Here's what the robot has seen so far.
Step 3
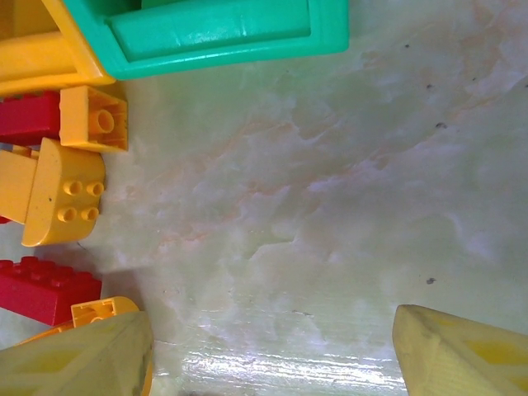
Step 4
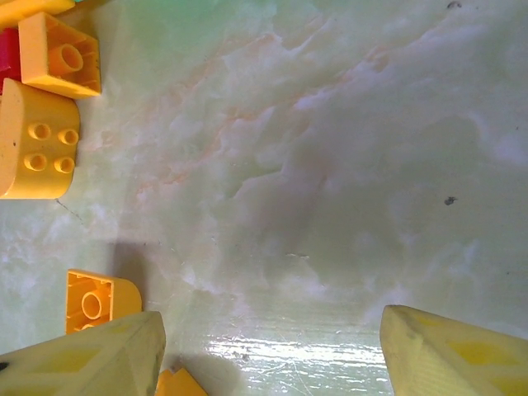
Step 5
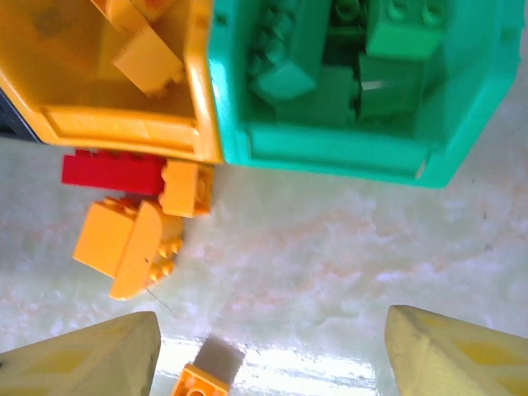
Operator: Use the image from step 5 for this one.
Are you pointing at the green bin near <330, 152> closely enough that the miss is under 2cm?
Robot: No
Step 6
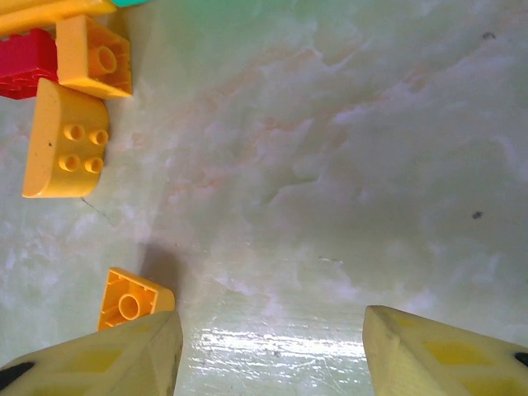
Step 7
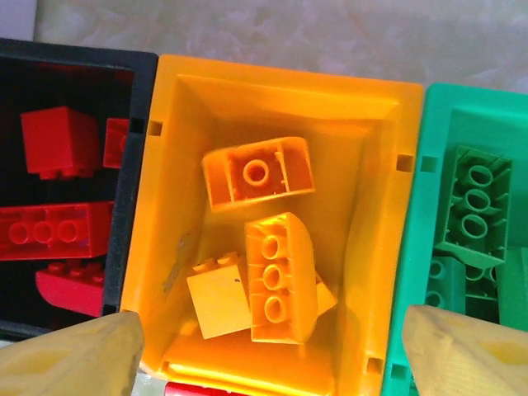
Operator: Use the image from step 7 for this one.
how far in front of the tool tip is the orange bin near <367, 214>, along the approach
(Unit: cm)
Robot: 8cm
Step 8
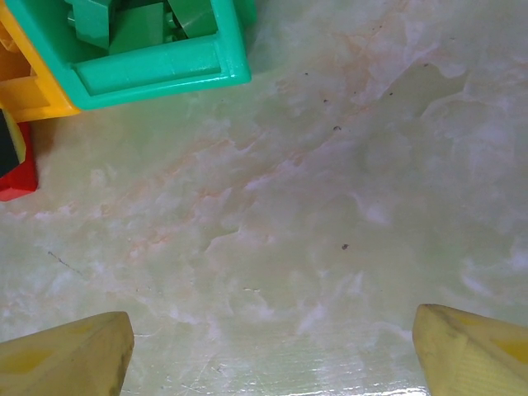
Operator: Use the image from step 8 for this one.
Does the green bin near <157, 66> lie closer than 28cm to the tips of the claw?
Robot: Yes
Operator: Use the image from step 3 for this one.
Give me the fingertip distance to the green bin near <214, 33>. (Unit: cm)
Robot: 12cm
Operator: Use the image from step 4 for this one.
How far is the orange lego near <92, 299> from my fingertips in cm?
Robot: 11cm
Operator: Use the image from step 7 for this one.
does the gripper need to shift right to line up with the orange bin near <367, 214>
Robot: Yes
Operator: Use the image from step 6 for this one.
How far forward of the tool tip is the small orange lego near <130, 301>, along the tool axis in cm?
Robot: 6cm
